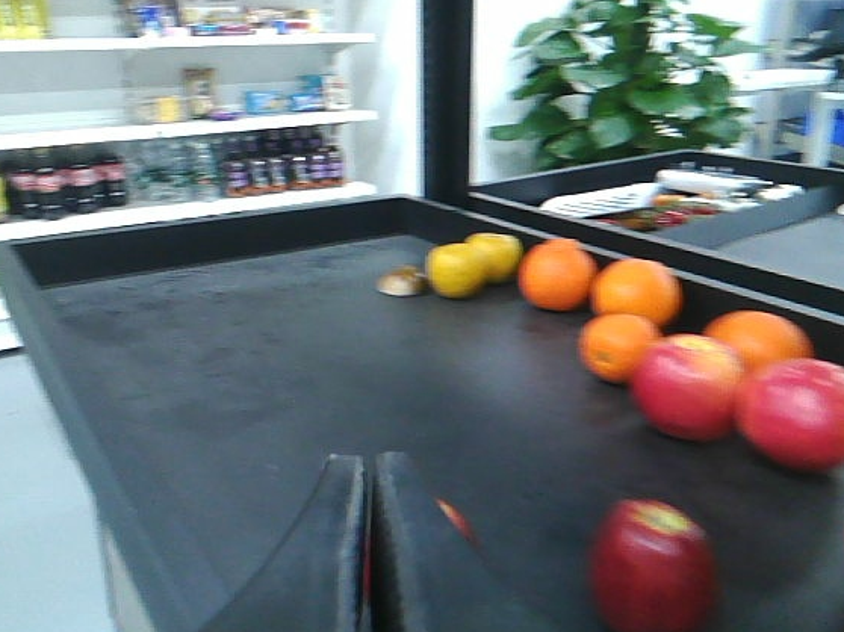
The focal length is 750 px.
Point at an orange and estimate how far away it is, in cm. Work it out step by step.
Location: (557, 271)
Opposite edges: (554, 310), (560, 239)
Apparent span = √((560 − 554)² + (310 − 239)²) = 71 px
Physical span ≈ 9.5 cm
Depth = focal length × physical span / apparent span = 750 × 9.5 / 71 = 100.4 cm
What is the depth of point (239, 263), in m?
1.23
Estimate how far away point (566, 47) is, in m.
2.57
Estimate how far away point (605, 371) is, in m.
0.79
